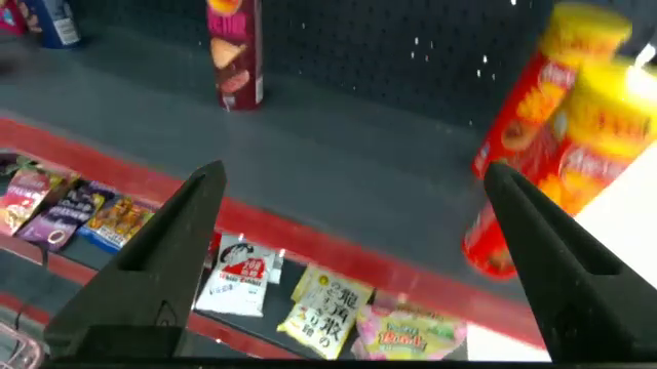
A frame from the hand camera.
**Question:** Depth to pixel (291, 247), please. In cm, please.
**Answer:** approx. 36.8 cm

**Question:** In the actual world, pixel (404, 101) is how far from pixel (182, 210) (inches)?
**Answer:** approx. 20.1 in

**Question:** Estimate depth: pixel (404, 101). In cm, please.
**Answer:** approx. 55.5 cm

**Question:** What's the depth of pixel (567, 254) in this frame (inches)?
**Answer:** approx. 3.2 in

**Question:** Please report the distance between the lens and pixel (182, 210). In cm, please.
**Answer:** approx. 9.5 cm

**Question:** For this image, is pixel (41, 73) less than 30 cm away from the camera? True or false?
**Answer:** false

